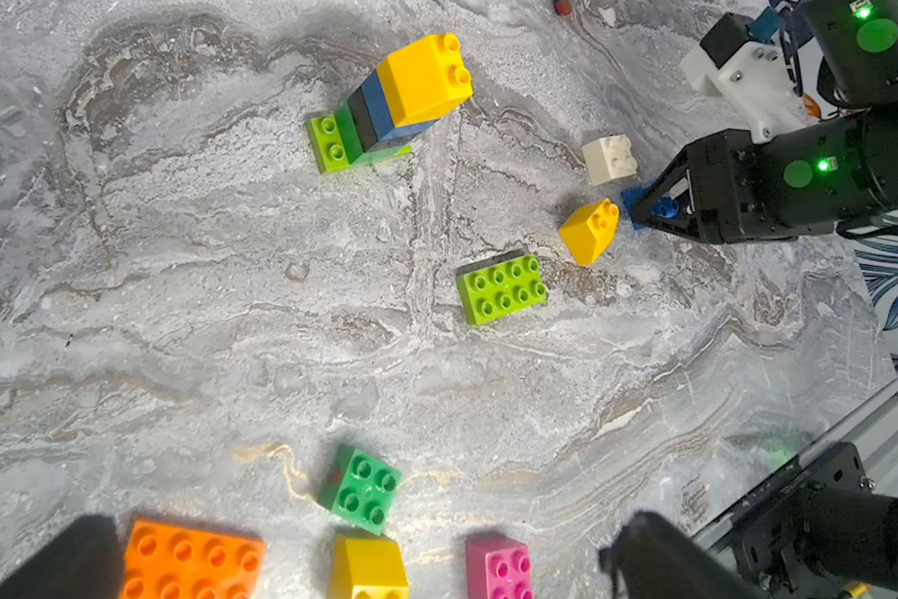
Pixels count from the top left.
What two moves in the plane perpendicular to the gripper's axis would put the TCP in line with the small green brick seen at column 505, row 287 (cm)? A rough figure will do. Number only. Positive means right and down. [9, 10]
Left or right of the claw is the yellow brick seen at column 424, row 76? right
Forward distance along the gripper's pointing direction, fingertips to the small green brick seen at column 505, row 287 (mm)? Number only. 244
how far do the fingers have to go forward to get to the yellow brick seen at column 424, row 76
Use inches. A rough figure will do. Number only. 8
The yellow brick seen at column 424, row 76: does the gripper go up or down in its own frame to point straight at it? up
